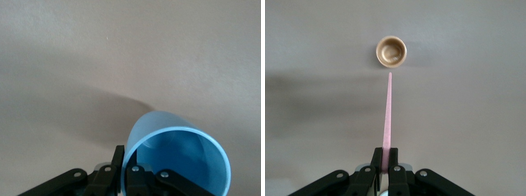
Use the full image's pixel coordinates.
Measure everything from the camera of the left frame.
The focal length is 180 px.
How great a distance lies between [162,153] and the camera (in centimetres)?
22.0

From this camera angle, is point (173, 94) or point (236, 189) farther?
point (236, 189)

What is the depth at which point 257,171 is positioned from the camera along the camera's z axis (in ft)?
0.82

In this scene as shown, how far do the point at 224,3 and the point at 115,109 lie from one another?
7.72 inches

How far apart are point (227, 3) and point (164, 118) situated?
0.17 meters

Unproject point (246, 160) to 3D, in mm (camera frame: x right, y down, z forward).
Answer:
(170, 91, 248)

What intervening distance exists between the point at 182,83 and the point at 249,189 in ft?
0.64

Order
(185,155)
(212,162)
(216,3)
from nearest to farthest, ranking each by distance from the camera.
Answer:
(212,162) < (185,155) < (216,3)

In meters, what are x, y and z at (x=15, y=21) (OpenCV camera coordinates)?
(-0.143, -0.096, 0.222)

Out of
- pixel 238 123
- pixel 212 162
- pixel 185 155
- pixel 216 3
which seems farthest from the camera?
pixel 238 123

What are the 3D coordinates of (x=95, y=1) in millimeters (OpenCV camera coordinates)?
(-44, -119, 217)

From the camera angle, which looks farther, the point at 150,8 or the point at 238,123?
the point at 238,123

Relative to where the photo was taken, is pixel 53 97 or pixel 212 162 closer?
pixel 212 162

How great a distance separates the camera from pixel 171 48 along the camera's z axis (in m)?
0.22

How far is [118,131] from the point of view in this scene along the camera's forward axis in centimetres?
24.1

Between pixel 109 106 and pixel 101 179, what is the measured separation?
0.14 meters

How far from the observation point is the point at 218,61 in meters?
0.23

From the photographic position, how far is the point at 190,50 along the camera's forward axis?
22.4 centimetres

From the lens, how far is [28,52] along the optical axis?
22.7cm

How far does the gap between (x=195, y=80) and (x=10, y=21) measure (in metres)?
0.25

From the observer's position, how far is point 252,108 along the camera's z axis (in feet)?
0.78

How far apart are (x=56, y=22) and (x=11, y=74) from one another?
0.297 feet

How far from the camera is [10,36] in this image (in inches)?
8.84
